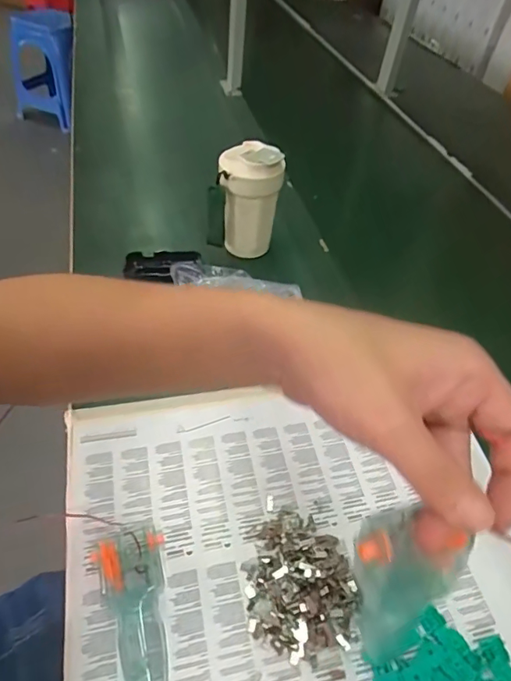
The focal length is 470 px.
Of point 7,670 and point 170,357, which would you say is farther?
point 7,670

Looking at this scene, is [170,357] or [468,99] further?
[468,99]

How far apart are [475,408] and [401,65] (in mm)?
1427

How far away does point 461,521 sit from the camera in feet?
0.675

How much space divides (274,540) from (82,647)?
17.7 cm

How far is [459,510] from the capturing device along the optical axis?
203 mm

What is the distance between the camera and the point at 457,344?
0.209 meters

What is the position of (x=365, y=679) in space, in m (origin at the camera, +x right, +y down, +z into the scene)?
(0.087, 0.269, 0.375)

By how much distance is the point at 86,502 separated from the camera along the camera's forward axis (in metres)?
0.454

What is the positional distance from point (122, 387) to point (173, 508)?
19.7cm

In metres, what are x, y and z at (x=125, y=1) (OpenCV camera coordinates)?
(-0.484, -1.255, 1.740)

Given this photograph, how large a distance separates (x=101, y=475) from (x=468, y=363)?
38.5cm

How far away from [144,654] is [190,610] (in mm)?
46

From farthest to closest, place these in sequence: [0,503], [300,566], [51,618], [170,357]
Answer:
[0,503] > [51,618] > [300,566] > [170,357]

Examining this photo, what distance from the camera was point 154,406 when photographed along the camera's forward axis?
1.756 feet

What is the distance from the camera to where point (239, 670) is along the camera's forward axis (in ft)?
1.224

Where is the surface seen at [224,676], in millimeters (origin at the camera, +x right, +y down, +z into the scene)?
(-24, 263, 370)

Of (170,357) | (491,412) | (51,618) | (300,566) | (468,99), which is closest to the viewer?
(491,412)

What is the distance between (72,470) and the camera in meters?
0.471

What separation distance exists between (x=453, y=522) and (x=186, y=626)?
0.281 meters

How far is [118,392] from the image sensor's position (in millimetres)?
311

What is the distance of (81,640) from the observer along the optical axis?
1.238 feet

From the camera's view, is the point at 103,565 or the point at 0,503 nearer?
the point at 103,565
